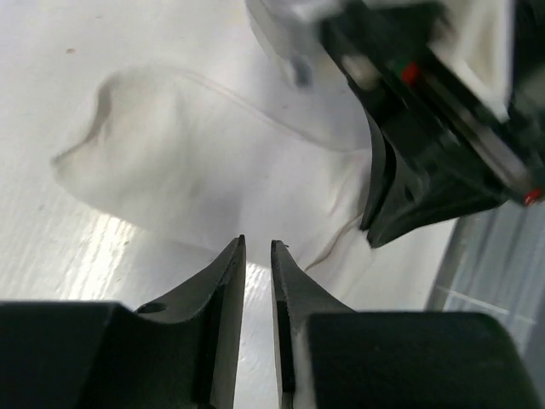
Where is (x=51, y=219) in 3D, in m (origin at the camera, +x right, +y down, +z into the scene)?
(-0.122, 0.007, 0.184)

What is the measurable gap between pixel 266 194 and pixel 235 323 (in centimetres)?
11.6

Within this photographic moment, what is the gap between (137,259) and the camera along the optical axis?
19.7cm

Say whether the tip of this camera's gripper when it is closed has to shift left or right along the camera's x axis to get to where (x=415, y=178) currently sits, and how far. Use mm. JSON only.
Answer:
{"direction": "right", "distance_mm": 64}

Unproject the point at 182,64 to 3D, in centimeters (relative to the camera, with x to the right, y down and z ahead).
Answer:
(-5.3, -8.5, 19.8)

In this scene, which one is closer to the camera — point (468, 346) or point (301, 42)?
point (468, 346)

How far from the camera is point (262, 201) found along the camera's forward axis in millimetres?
215

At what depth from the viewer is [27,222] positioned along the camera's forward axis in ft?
0.593

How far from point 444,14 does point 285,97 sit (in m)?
0.131

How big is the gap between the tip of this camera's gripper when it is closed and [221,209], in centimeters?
6.6

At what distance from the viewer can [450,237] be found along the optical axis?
25.5cm

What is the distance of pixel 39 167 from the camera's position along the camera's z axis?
7.12 inches

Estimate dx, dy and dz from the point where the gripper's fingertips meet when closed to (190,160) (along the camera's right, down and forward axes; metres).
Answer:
(-0.043, -0.046, 0.053)

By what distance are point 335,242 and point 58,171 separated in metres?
0.174

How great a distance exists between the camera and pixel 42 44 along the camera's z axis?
17.8 cm

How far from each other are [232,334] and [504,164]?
9.6 cm

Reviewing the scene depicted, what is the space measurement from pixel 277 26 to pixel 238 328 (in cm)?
9.7

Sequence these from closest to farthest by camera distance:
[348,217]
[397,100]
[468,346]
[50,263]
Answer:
[468,346]
[397,100]
[50,263]
[348,217]

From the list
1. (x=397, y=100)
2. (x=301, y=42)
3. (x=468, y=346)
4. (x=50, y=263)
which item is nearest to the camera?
(x=468, y=346)

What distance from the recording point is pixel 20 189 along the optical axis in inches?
7.06

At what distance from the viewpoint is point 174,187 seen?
200mm

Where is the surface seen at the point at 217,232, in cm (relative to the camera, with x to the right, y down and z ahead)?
(-3.3, 1.6, 20.8)

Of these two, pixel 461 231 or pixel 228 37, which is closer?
pixel 228 37

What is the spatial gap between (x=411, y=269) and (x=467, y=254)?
0.051 m

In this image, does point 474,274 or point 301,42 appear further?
point 474,274

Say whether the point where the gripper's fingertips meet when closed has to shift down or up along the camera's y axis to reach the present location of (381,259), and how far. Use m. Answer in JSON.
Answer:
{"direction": "down", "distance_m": 0.020}

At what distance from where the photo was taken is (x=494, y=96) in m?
0.096
